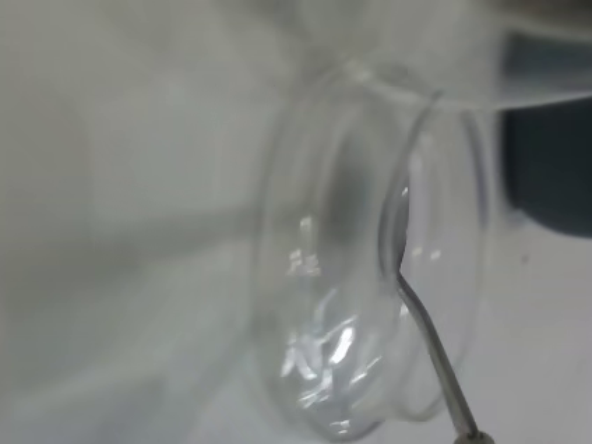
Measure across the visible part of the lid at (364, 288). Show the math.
Real size ≈ 9.9 cm
Endpoints: (345, 443), (391, 69)
Size in pixels = √((391 − 345)² + (443 − 69)²) = 377 px
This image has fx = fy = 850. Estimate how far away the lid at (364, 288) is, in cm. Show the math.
Depth = focal length × real size ÷ size in pixels = 850 × 9.9 ÷ 377 = 22.3 cm
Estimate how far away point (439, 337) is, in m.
0.286
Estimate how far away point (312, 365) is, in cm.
20.8
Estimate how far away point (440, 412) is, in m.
0.304
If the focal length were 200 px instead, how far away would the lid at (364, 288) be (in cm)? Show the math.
Depth = focal length × real size ÷ size in pixels = 200 × 9.9 ÷ 377 = 5.3 cm
